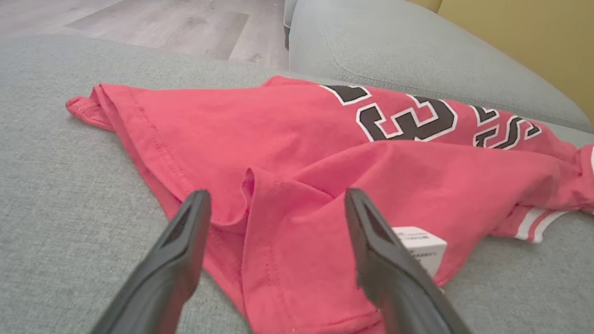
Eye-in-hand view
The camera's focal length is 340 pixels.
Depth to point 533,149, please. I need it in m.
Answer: 0.275m
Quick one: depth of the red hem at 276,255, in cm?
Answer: 15.8cm
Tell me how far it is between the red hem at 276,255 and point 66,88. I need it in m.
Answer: 0.232m
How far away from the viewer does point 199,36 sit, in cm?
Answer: 164.3cm
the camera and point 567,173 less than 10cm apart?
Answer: Nope
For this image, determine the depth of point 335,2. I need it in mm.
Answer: 1034mm
